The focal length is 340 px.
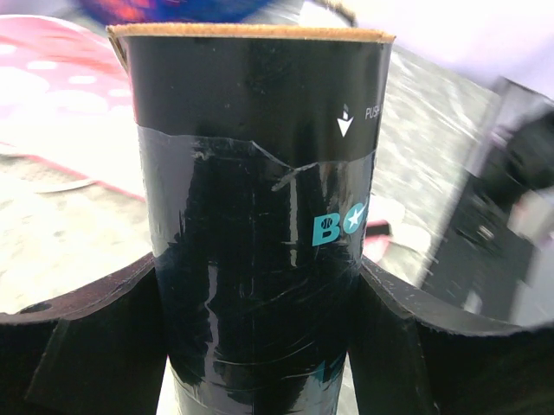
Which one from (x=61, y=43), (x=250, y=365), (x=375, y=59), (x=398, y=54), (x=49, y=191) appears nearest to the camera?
(x=375, y=59)

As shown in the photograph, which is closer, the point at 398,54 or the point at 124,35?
the point at 124,35

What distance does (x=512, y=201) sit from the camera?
47.3cm

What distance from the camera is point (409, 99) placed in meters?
0.595

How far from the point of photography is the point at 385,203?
1.522 ft

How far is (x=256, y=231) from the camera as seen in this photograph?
7.4cm

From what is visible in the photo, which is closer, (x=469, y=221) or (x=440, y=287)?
(x=440, y=287)

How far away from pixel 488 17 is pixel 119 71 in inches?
24.79

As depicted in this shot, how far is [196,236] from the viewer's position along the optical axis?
0.078 metres

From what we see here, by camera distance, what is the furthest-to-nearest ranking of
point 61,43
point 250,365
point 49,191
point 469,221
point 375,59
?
point 61,43
point 469,221
point 49,191
point 250,365
point 375,59

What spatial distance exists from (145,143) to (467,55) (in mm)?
757

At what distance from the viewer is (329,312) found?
92 mm

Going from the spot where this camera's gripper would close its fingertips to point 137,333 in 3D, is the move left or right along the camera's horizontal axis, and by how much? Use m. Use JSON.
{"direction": "left", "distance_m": 0.035}

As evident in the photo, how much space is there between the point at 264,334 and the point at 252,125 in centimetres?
5.3

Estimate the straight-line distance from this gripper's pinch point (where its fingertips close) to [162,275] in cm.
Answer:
6.1

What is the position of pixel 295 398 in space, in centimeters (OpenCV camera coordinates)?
(0.6, 5.6, 10.0)

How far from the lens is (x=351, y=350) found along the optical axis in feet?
0.404

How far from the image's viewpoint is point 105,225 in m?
0.416

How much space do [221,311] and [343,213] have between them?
39 mm

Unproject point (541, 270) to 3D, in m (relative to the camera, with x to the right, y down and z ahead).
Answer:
(0.359, 0.082, 0.453)

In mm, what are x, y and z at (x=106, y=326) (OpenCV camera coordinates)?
(-41, 29, 82)

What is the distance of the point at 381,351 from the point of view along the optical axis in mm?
92

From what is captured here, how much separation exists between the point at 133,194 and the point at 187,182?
382 mm

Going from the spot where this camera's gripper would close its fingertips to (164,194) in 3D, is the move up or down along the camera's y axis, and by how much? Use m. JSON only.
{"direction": "up", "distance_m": 0.021}

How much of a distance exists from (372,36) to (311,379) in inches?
3.57

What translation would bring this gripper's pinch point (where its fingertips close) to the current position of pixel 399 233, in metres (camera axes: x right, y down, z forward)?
(0.166, 0.013, 0.290)

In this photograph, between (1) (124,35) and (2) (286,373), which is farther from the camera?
(2) (286,373)
